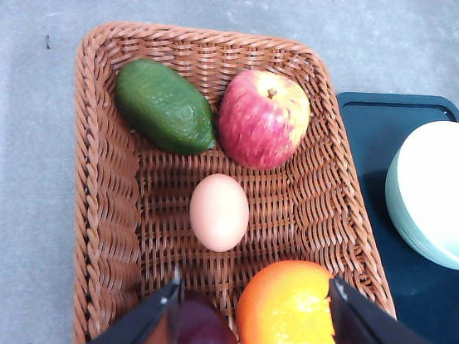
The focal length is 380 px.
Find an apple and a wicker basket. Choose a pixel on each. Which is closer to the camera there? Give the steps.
Apple: at (264, 109), depth: about 26.8 cm
Wicker basket: at (309, 215), depth: about 31.2 cm
Comparison: 26.8 < 31.2
Closer: apple
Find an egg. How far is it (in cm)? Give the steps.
Pixel: (218, 202)
Opposite edges: (219, 173), (219, 251)
Apparent size = 251 - 173 = 78 px
Actual size: about 5.8 cm
Distance = focal length * actual size / apparent size = 380 * 5.8 / 78 = 28.3 cm
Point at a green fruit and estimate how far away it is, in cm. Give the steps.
Pixel: (159, 103)
Opposite edges: (144, 135), (187, 81)
Apparent size = sqrt((187 - 144)^2 + (135 - 81)^2) = 69 px
Actual size: about 5.2 cm
Distance = focal length * actual size / apparent size = 380 * 5.2 / 69 = 28.6 cm
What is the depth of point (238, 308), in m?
0.25
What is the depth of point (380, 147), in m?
0.39
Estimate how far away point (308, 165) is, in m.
0.32
